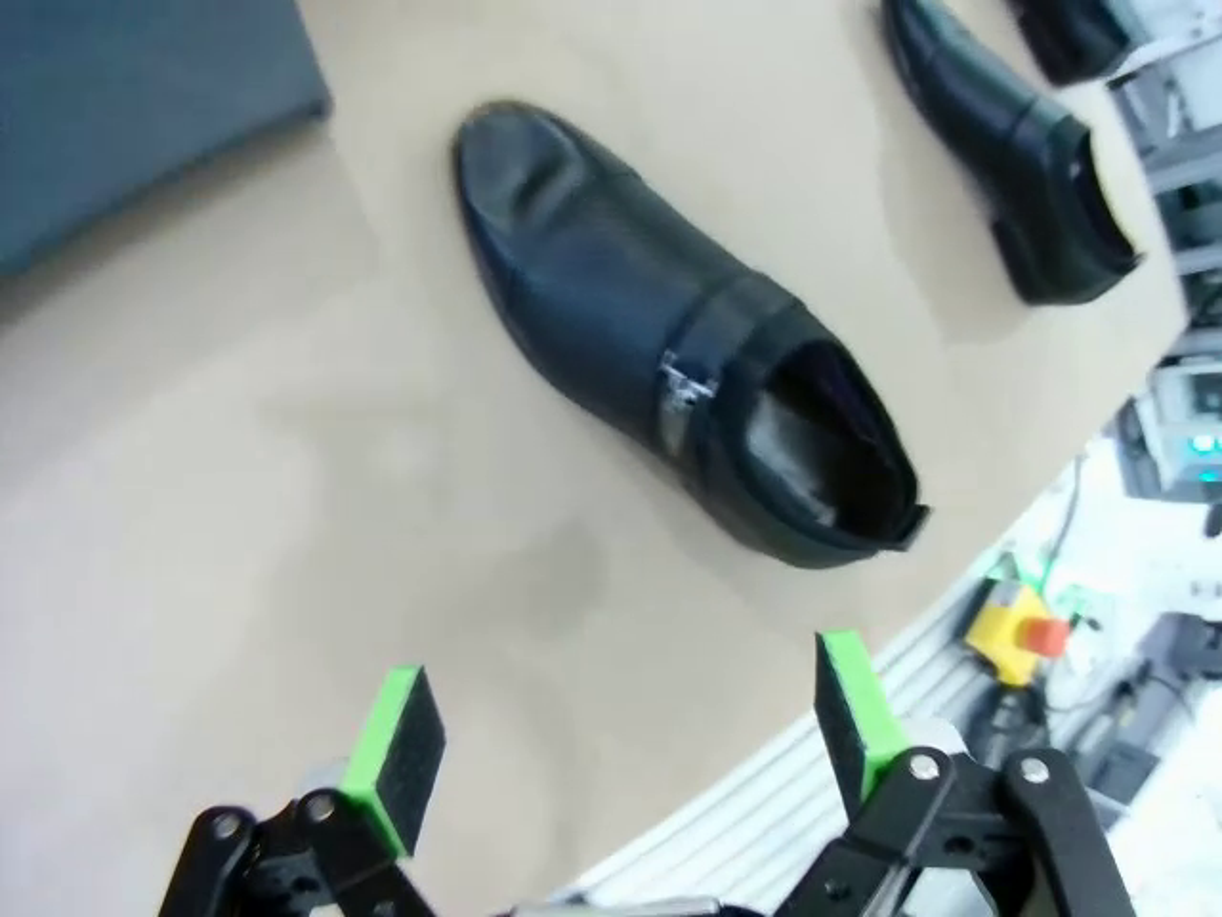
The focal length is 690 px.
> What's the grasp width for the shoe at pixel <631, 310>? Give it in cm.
I'd estimate 8.8cm.
